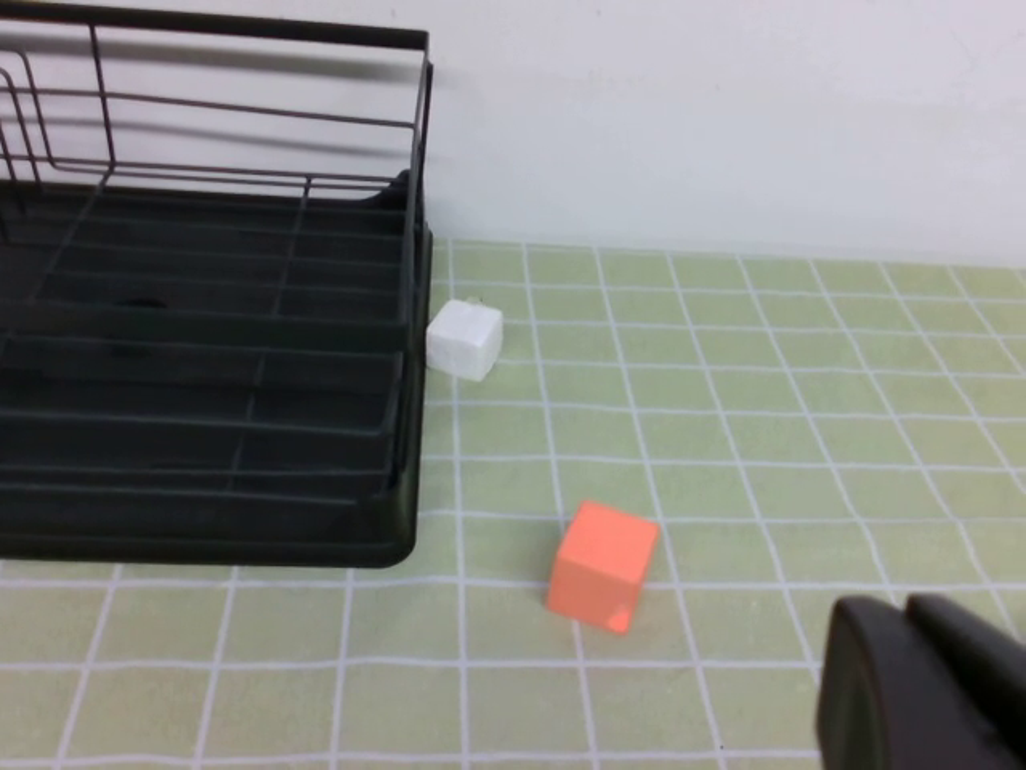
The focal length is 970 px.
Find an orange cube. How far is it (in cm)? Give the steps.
Location: (605, 565)
Edge pixels: (583, 621), (618, 511)
Size in the image = √((618 − 583)² + (621 − 511)²) = 115 px
True size ≈ 4.7 cm
Depth = focal length × true size ÷ size in the image = 970 × 4.7 ÷ 115 = 39.6 cm
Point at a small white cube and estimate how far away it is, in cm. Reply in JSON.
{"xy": [464, 339], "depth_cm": 50.2}
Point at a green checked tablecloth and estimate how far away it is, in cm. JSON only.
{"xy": [771, 369], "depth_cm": 54.0}
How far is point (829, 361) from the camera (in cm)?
55.3
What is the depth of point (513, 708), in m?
0.37
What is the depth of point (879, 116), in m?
0.63
